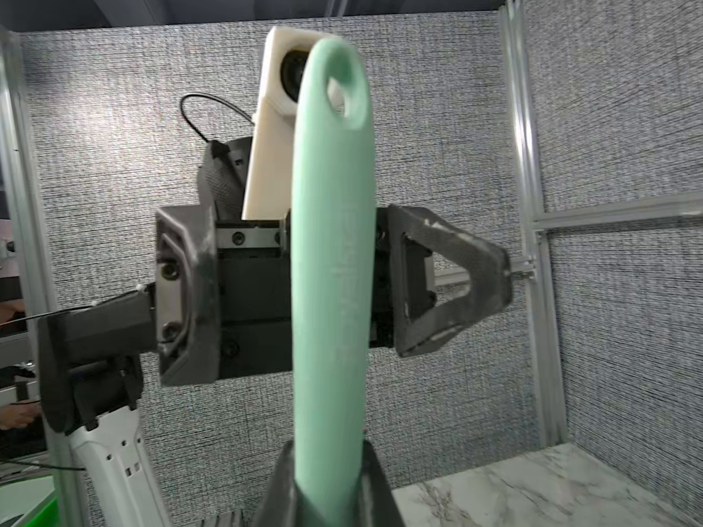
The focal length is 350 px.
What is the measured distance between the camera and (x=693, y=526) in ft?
1.935

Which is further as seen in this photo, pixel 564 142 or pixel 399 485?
pixel 399 485

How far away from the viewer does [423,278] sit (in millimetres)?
146

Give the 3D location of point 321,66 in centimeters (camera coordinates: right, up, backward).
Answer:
(-0.5, 3.2, -6.0)

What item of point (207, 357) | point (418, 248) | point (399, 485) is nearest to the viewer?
point (207, 357)

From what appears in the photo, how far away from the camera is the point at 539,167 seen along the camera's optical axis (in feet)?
2.725

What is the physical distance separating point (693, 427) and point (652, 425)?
6.9 centimetres

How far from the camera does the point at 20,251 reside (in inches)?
24.08

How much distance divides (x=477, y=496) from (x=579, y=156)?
0.665 metres

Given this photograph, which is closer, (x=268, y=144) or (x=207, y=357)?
(x=207, y=357)

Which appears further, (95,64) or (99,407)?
(95,64)

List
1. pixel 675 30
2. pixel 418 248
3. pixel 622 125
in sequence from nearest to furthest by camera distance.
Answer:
pixel 418 248
pixel 675 30
pixel 622 125

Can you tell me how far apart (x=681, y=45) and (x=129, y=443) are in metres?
0.914

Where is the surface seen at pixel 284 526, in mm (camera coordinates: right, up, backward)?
(-12, -43, -60)

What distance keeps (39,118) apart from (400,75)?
754mm

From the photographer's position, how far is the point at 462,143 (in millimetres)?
832

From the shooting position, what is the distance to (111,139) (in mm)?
672

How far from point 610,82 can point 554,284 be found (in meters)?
0.400

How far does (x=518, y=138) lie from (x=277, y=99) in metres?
0.834

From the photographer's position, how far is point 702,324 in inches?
23.14

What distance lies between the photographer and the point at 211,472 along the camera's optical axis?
725 mm

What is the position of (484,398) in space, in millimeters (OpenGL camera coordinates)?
(316, -304, -861)

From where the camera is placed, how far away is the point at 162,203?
694 mm
